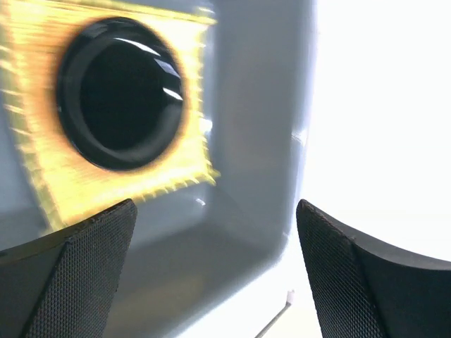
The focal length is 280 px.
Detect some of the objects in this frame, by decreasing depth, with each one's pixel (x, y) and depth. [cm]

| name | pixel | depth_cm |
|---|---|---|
| gray plastic bin | [192, 248] | 35.3 |
| black plate | [119, 93] | 28.1 |

